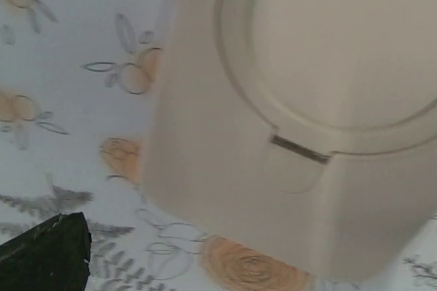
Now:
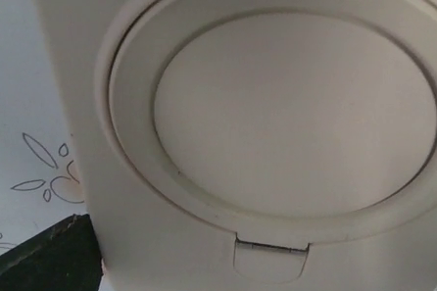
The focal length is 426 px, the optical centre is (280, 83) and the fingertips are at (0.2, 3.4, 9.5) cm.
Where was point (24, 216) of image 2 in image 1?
[81, 97]
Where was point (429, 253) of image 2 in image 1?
[421, 189]
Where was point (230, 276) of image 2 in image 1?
[255, 176]
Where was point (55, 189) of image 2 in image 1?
[121, 76]
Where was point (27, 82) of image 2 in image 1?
out of view
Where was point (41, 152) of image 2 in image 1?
[125, 36]
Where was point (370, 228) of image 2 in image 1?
[390, 147]
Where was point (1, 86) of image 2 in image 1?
out of view
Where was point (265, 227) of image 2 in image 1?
[302, 126]
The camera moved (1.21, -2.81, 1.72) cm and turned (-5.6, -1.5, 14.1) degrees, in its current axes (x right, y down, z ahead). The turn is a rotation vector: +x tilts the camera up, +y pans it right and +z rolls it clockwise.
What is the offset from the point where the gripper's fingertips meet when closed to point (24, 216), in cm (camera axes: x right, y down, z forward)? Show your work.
Match in image 1: (81, 97)
Lens distortion: small
With the camera's turn undone = (81, 97) rotated by (5.6, 1.5, -14.1) degrees = (99, 102)
Parallax in y = 102 - 216 = -114 px
Pixels from centre = 102 - 83 = 19 px
Depth = (focal length × move down - pixels from centre × move ahead) / parallax = (426 × (-2.81) - 19 × 1.72) / (-114) = (-1197.06 - 32.68) / (-114) = -1229.74 / (-114) = 10.8 cm
Right of the camera = (x - centre x) × depth / focal length = (24 - 280) × 10.8 / 426 = -6.5 cm
Down from the camera = (y - centre y) × depth / focal length = (216 - 83) × 10.8 / 426 = 3.4 cm
Offset = (right, down, depth) - fingertips = (-6.5, 3.4, 10.8) - (0.2, 3.4, 9.5) = (-6.7, 0.0, 1.3) cm
Would the fingertips close on that exact spot? no
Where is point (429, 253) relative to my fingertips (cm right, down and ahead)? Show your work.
Match in image 1: (421, 189)
Lens distortion: small
With the camera's turn undone = (421, 189) rotated by (5.6, 1.5, -14.1) degrees = (448, 109)
Parallax in y = 109 - 253 = -144 px
Pixels from centre = 109 - 83 = 26 px
Depth = (focal length × move down - pixels from centre × move ahead) / parallax = (426 × (-2.81) - 26 × 1.72) / (-144) = (-1197.06 - 44.72) / (-144) = -1241.78 / (-144) = 8.6 cm
Right of the camera = (x - centre x) × depth / focal length = (429 - 280) × 8.6 / 426 = 3.0 cm
Down from the camera = (y - centre y) × depth / focal length = (253 - 83) × 8.6 / 426 = 3.4 cm
Offset = (right, down, depth) - fingertips = (3.0, 3.4, 8.6) - (0.2, 3.4, 9.5) = (2.8, 0.0, -0.9) cm
Would the fingertips close on that exact spot? maybe
